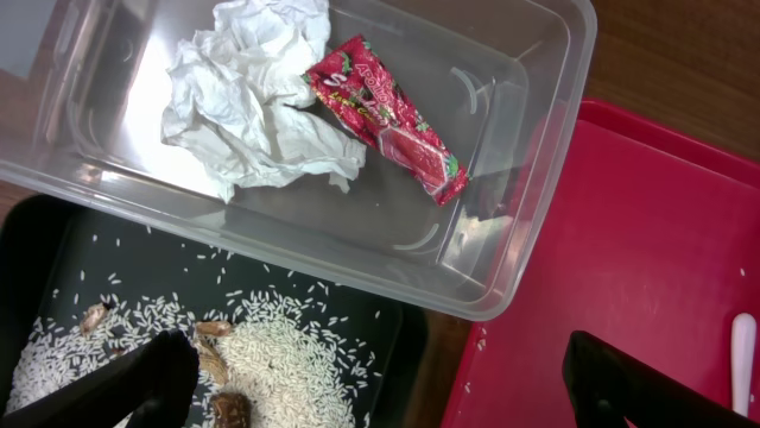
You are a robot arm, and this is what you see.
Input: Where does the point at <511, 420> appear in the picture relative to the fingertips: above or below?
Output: In the picture, the point at <511, 420> is below the fingertips.
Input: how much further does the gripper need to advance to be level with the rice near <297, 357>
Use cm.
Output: 13.9 cm forward.
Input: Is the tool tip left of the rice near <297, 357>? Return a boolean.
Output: False
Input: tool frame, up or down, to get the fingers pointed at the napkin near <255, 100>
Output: Shift up.
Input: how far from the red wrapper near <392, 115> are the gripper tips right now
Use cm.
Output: Distance is 20.9 cm.
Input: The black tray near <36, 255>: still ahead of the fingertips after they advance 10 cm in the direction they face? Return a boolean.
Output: True
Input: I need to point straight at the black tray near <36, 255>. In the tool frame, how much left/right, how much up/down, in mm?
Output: Move 227 mm left and 62 mm down.
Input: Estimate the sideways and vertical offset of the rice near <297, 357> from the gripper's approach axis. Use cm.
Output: Move the gripper 6.1 cm left and 14.7 cm down.
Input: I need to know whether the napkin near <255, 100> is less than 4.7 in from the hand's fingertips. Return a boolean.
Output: False
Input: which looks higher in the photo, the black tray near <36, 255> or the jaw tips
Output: The black tray near <36, 255> is higher in the photo.
